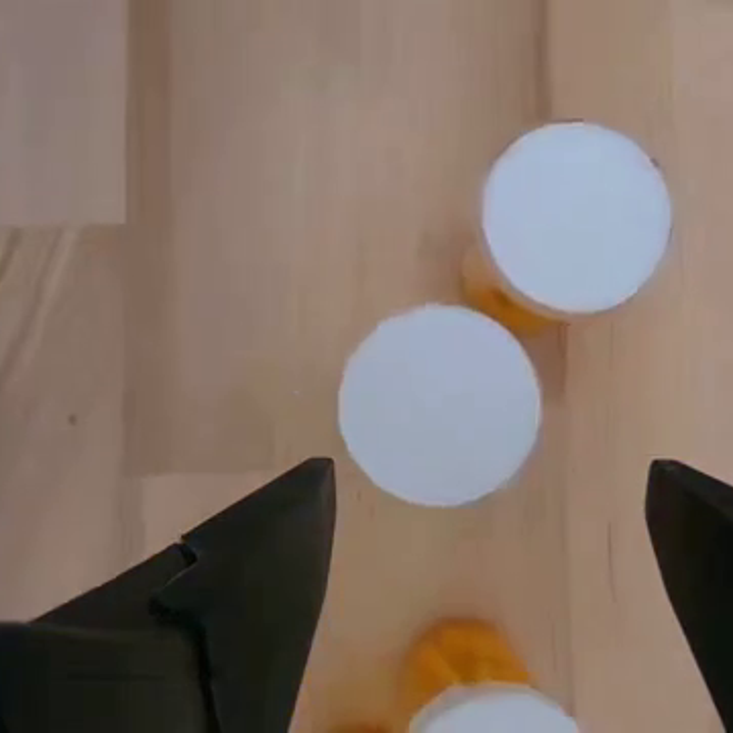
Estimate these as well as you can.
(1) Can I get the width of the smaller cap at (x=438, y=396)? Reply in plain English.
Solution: Probably around 1.8 inches.
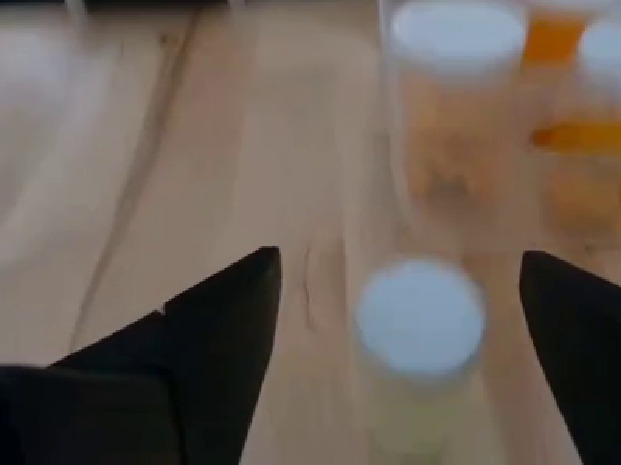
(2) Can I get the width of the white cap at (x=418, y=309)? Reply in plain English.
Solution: Probably around 1.0 inches.
